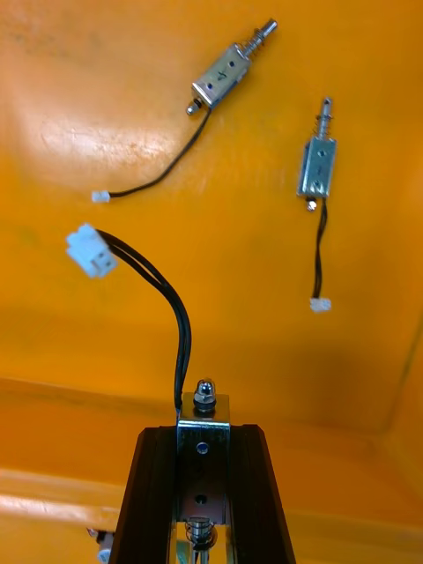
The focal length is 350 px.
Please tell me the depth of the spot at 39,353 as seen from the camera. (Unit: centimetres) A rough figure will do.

23

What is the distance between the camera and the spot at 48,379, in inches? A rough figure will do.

9

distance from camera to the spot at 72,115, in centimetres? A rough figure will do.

19

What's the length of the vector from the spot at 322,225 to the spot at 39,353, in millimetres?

197

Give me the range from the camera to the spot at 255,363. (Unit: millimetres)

225

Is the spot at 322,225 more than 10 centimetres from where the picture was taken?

Yes.

